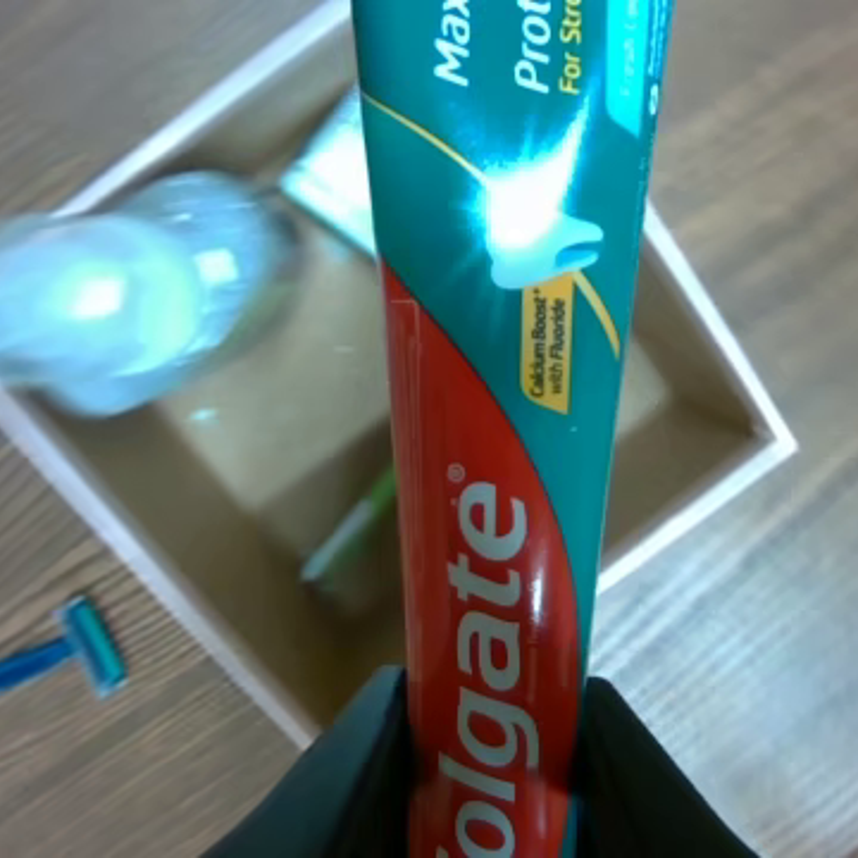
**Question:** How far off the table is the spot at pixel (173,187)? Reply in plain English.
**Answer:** It's 10.1 centimeters up.

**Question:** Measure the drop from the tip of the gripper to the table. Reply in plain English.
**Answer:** I'd estimate 24.7 centimeters.

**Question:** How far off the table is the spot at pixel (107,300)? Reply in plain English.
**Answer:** Its height is 15.6 centimeters.

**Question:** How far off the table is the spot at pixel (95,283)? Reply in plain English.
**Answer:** It's 15.9 centimeters up.

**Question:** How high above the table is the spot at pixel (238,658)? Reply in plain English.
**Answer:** Its height is 10.1 centimeters.

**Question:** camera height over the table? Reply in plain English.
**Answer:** The camera is at 33.3 centimeters.

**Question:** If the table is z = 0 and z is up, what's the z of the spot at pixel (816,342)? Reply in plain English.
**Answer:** Its height is 0.0 centimeters.

